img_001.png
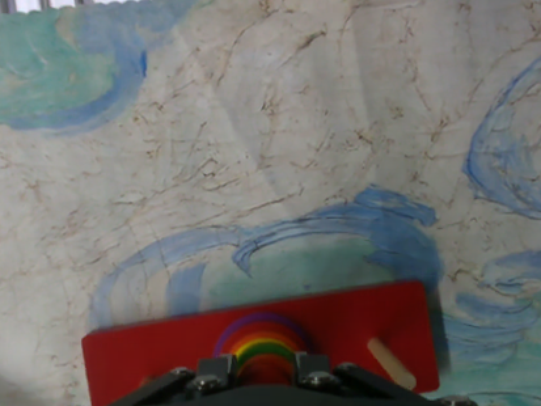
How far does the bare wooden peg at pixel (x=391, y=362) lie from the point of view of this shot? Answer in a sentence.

The bare wooden peg at pixel (x=391, y=362) sits about 27.5 centimetres away.

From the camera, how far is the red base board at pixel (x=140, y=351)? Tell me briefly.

30.4 centimetres from the camera.

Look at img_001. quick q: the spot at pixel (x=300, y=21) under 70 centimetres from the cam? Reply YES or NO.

YES

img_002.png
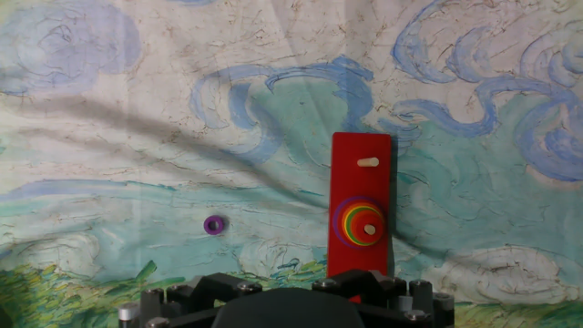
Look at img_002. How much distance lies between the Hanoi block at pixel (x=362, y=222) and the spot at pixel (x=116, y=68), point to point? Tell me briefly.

About 29.0 centimetres, straight-line.

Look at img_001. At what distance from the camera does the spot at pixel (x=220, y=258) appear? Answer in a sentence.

The depth is 31.7 centimetres.

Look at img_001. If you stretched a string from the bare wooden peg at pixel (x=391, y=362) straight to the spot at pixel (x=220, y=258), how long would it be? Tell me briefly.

Just about 10.2 centimetres.

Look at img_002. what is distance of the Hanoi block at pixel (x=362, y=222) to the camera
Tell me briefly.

Close to 38.5 centimetres.

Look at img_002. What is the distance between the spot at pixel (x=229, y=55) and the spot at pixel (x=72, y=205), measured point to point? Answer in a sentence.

It's about 22.0 centimetres.

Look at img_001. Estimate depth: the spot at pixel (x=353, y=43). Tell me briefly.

Approximately 31.7 centimetres.

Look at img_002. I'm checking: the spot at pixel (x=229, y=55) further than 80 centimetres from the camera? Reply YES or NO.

NO

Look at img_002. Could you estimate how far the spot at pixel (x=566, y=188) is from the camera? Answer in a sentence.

The spot at pixel (x=566, y=188) sits about 43.2 centimetres away.

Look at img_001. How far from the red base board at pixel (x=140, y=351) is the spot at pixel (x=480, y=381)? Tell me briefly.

approx 18.3 centimetres

